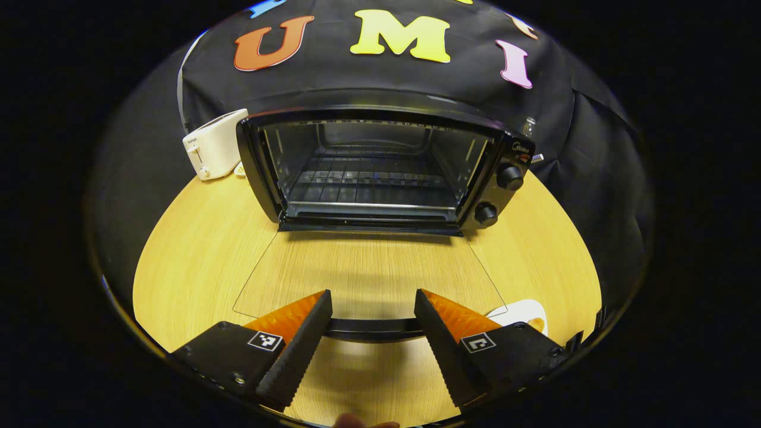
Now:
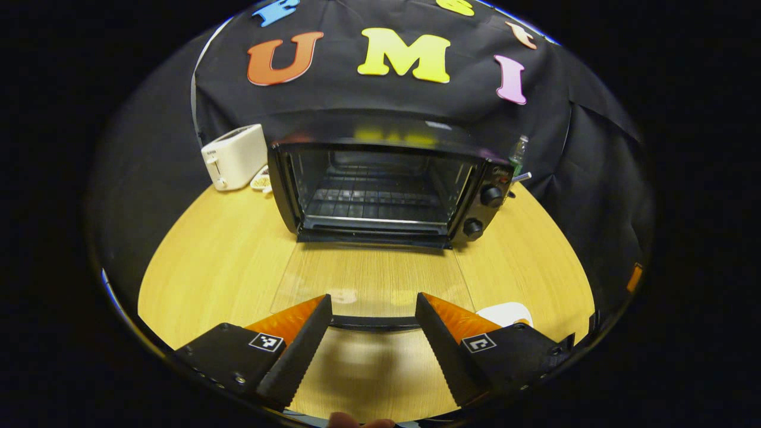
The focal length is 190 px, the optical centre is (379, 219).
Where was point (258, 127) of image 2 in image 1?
[243, 111]
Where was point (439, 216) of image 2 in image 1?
[445, 200]
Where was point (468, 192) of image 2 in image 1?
[481, 172]
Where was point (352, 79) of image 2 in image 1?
[345, 59]
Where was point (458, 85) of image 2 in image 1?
[459, 65]
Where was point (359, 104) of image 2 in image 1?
[352, 83]
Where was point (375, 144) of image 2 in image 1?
[370, 110]
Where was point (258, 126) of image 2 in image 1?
[243, 110]
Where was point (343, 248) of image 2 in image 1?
[333, 239]
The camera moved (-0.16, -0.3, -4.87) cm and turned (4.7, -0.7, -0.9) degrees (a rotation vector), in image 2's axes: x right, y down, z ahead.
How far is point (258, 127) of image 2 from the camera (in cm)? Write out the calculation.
Same point in image 1: (243, 111)
Lens distortion: too large to triangulate
Depth by eye ≈ 42.6 cm
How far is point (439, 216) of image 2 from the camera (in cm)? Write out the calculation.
Same point in image 1: (445, 200)
Lens distortion: small
Corrected for the turn = (445, 200) rotated by (-4.7, 0.7, 0.9) degrees = (447, 217)
Disparity in x = 447 - 439 = 8 px, too small to triangulate
Depth by eye ≈ 31.3 cm
